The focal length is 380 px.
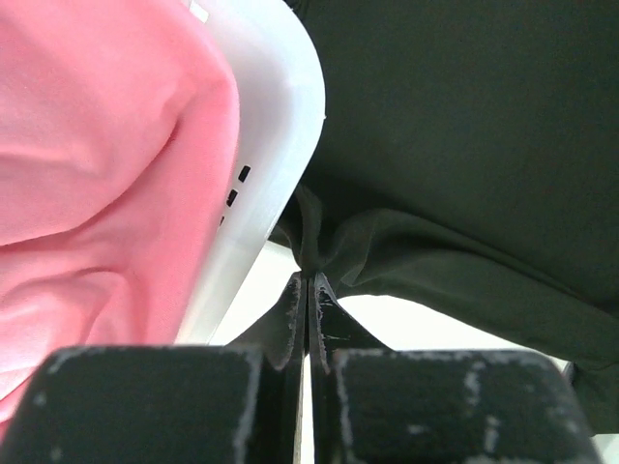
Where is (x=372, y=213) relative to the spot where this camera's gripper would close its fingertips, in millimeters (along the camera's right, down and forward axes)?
(45, -33, 109)

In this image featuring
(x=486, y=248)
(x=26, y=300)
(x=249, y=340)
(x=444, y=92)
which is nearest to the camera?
(x=249, y=340)

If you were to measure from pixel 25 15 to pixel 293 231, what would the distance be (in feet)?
0.476

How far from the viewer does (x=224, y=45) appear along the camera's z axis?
13.7cm

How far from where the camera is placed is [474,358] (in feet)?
0.107

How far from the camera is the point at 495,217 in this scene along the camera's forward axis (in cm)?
29.6

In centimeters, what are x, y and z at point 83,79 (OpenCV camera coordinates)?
(-8.3, -5.7, 13.6)

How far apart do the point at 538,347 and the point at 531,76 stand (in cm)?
24.4

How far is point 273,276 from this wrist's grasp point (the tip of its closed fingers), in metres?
0.097

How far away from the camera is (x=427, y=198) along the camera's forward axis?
27.3 centimetres

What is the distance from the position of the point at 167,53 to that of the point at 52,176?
2.39 inches

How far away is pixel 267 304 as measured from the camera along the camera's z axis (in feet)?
0.814

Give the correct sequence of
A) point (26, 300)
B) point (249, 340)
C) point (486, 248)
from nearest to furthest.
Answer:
point (249, 340)
point (26, 300)
point (486, 248)

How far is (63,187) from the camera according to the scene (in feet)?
0.442

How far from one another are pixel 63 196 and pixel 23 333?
5.0 centimetres

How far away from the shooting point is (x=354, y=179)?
0.253m

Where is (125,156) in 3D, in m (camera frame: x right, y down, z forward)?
(-0.072, -0.031, 0.146)

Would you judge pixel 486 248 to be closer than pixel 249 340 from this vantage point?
No

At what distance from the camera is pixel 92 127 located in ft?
0.456

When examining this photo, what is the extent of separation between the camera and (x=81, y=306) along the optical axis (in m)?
0.141

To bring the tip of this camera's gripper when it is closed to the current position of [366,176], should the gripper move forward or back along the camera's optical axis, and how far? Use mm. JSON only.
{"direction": "forward", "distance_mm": 105}

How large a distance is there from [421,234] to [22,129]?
0.237 meters

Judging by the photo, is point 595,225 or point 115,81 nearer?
point 115,81

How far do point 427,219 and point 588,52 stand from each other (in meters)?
0.188

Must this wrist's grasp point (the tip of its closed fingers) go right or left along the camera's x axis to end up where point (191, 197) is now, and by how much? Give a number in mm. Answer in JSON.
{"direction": "left", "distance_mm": 42}

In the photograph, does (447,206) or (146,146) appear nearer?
(146,146)

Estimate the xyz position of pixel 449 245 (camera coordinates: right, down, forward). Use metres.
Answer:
(0.108, 0.008, 0.289)
